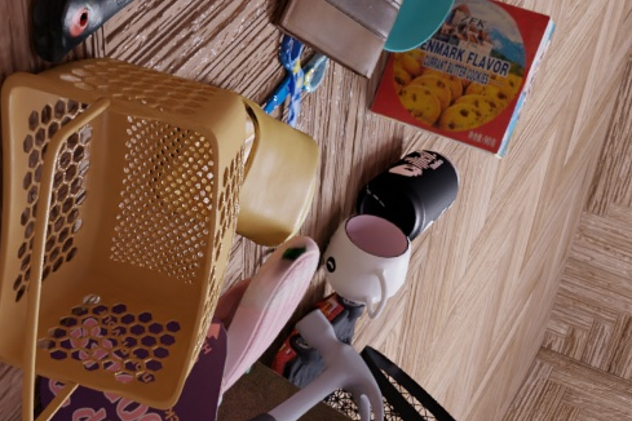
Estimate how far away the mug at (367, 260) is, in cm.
124.2
